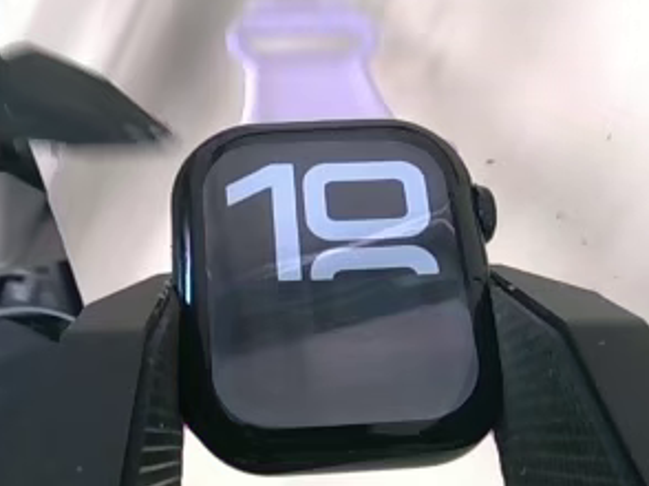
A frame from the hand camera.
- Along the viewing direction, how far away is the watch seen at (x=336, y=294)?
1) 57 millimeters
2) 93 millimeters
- 2
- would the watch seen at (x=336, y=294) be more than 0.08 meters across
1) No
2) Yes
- 1
